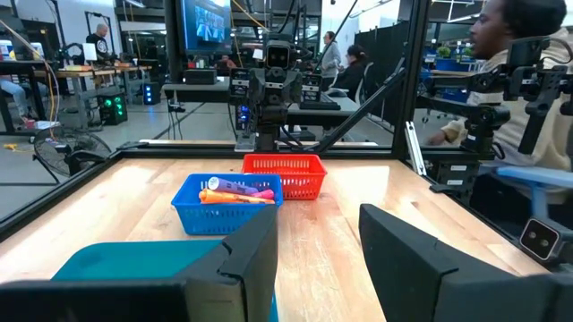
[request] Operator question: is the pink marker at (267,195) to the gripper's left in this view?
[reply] yes
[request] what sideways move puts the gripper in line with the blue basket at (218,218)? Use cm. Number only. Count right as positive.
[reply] -10.8
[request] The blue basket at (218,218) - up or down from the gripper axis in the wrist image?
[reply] down
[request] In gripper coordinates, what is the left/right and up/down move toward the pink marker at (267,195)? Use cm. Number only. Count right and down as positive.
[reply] [-4.6, 14.9]
